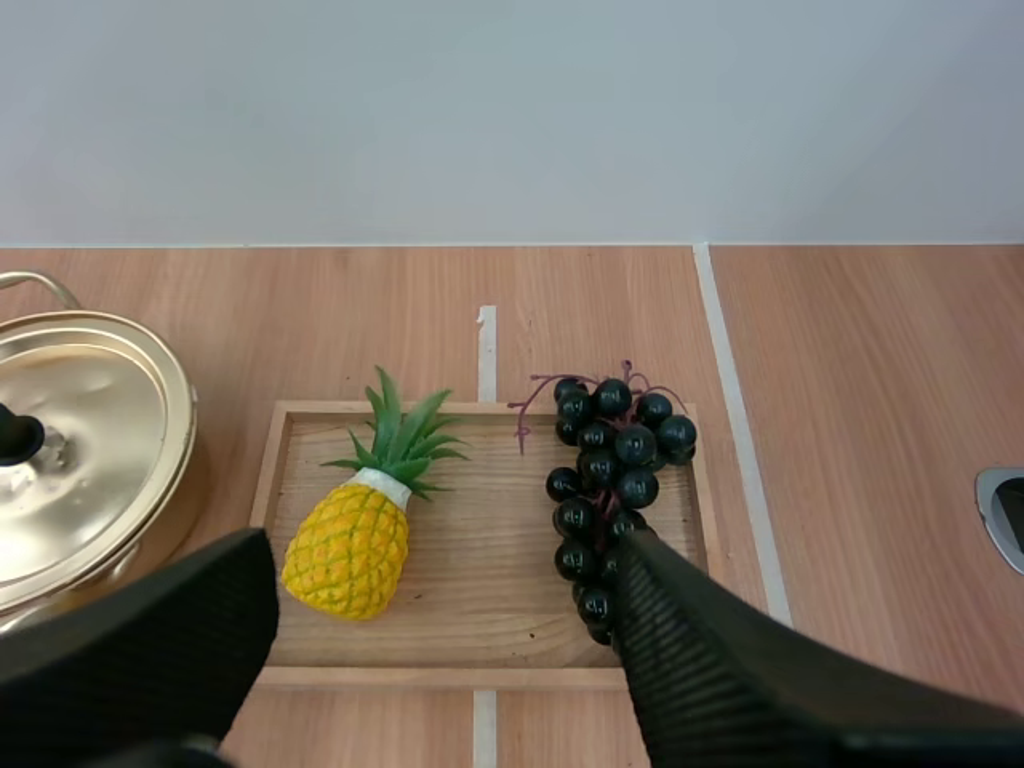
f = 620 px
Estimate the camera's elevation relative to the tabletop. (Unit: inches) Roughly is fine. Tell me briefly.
The lens's height over the tabletop is 14 inches.
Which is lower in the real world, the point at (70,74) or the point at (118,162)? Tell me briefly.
Of the point at (70,74) and the point at (118,162), the point at (118,162) is lower.
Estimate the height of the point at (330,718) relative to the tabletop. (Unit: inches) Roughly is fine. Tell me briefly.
The point at (330,718) is 0 inches above the tabletop.
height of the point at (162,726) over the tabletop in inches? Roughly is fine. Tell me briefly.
Relative to the tabletop, the height of the point at (162,726) is 11 inches.
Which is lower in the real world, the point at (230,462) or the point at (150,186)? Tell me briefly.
The one that's lower is the point at (230,462).
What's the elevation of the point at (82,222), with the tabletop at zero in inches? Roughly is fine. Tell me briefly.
The point at (82,222) is 1 inch above the tabletop.
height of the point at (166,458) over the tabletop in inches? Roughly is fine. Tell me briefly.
Relative to the tabletop, the height of the point at (166,458) is 3 inches.
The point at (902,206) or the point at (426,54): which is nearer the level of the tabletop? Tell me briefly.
Of the point at (902,206) and the point at (426,54), the point at (902,206) is lower.
